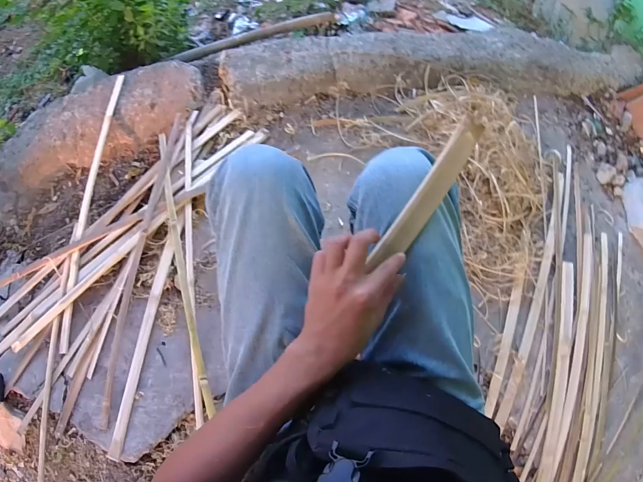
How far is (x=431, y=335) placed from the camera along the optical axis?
43.1 cm

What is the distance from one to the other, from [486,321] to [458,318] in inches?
18.82

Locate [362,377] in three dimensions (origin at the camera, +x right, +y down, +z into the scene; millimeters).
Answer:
(45, 145, 389)

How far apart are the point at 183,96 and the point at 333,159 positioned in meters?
0.49

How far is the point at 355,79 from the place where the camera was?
1.10 metres

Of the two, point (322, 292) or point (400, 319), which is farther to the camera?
point (400, 319)

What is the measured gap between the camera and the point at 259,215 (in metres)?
0.43

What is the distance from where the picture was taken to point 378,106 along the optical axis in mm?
1103

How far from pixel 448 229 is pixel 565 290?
65.7cm

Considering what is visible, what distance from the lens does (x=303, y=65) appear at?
106.4 centimetres

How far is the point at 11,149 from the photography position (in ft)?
2.99

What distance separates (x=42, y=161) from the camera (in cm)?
96.2

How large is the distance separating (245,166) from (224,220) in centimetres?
7.0

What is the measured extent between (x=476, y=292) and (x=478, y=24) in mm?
1732

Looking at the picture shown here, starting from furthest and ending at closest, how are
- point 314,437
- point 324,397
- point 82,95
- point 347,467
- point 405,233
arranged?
1. point 82,95
2. point 405,233
3. point 324,397
4. point 314,437
5. point 347,467

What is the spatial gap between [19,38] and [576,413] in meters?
3.73

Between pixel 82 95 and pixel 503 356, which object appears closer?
pixel 503 356

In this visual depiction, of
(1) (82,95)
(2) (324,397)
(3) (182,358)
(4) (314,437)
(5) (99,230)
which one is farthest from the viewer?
(1) (82,95)

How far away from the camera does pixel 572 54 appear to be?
3.684ft

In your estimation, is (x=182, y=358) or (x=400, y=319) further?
(x=182, y=358)

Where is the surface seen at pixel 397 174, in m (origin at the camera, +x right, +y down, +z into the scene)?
(0.090, -0.077, 0.438)

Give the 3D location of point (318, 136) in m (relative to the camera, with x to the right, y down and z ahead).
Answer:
(-0.006, -0.295, 1.057)

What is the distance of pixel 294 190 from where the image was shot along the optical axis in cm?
44.9
